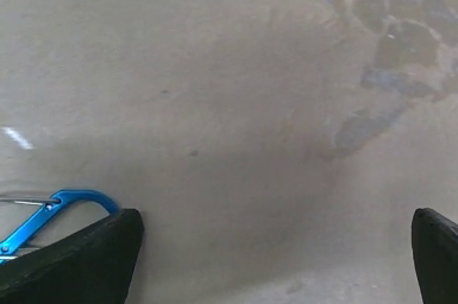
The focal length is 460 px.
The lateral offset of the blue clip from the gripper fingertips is 7 centimeters left.
